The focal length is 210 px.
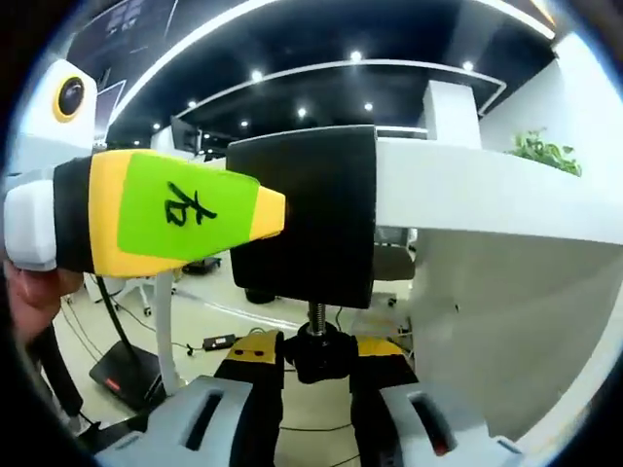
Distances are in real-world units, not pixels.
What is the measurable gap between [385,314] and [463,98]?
10.744 ft

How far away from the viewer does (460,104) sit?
2103 mm

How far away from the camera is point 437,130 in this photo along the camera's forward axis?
7.667 ft

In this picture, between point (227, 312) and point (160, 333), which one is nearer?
point (160, 333)

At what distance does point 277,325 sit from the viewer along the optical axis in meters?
1.084

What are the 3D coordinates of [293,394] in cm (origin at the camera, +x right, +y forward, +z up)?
(-10.6, 61.7, -62.3)

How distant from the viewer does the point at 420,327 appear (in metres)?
0.838

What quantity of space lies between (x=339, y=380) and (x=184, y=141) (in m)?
2.237

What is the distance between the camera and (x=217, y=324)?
103.3 cm

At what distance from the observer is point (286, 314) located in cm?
120.3

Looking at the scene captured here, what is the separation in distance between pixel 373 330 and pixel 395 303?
356mm

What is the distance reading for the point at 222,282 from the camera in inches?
63.01

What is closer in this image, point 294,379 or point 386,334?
point 294,379

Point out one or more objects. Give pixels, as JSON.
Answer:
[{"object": "desk", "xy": [506, 195]}, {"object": "black clamp", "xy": [304, 214]}, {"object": "black knob", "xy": [318, 352]}]

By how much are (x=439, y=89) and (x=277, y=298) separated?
11.376ft

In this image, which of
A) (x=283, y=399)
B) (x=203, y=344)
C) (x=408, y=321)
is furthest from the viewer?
(x=408, y=321)

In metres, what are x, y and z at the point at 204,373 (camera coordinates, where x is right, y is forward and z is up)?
(-0.516, 0.653, -0.619)

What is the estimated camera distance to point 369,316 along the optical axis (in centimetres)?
116.1
